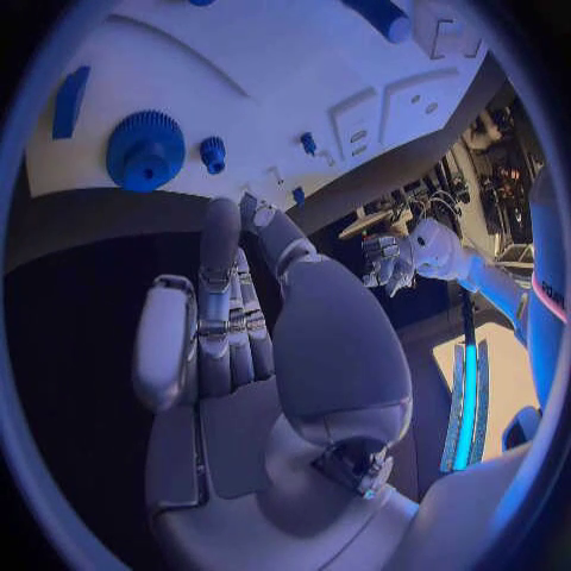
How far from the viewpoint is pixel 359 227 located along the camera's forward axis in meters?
1.47

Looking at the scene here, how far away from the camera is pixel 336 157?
21.0cm

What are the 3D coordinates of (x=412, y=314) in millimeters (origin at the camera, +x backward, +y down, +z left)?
(-2367, 441, -2455)

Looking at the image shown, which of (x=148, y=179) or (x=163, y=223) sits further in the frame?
(x=163, y=223)

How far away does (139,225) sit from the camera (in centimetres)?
16.1

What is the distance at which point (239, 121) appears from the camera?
0.345 ft

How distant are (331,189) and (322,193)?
2.1 centimetres

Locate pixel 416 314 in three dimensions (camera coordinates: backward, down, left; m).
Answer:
(-2.296, 0.437, -2.517)

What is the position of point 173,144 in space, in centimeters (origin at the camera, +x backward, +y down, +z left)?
(-8.3, -8.2, 7.8)

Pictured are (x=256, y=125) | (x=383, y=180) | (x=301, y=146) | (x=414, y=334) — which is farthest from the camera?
(x=414, y=334)

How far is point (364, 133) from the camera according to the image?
0.517 feet

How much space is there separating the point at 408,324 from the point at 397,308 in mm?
322

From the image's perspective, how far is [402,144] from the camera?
7.82 inches

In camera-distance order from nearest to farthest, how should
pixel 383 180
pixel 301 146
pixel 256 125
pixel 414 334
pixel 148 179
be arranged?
pixel 148 179 < pixel 256 125 < pixel 301 146 < pixel 383 180 < pixel 414 334

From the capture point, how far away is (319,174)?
24.4 centimetres

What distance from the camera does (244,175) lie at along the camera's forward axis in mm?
176

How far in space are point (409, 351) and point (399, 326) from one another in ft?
1.91

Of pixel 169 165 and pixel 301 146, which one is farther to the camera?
pixel 301 146

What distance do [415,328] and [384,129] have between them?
3174mm

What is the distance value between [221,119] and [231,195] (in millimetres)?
108

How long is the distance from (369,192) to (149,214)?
563 mm

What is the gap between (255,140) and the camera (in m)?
0.13

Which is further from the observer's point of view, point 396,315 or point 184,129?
point 396,315
